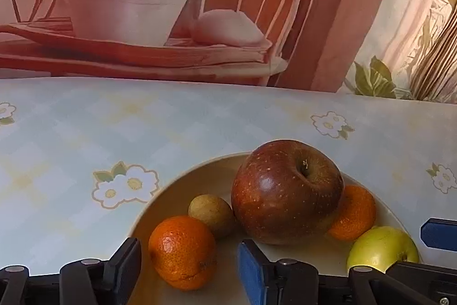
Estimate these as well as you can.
From the camera's perspective, is 'to the right of the red apple near (x=287, y=188)' a wrong description of where the mandarin near (x=180, y=244) is?
Answer: Yes.
Suppose the lens faces north horizontally: is the green apple near (x=380, y=247) more to the east or west of the image centre?
Answer: East.
If objects were handed over in order from the top of the image to the bottom, which of the red apple near (x=287, y=188) or the mandarin near (x=180, y=244) would be handed over first?
Answer: The red apple.
To slide the red apple near (x=287, y=188) away from the mandarin near (x=180, y=244), which way do I push it, right or left, from the camera's view?
Answer: Right.
As a diptych made by cutting this image in two, which panel shows the green apple near (x=380, y=247), right or left?
Answer: Right.
